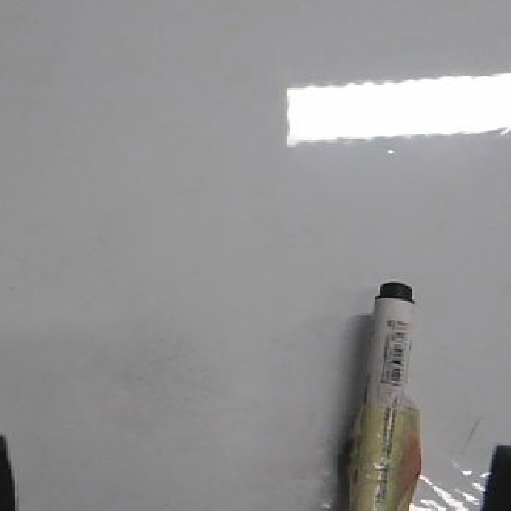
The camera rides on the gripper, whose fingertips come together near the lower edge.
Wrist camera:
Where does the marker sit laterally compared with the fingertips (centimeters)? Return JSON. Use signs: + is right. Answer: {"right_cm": 5.3}
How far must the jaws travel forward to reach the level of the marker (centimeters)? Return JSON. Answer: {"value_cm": 14.8}
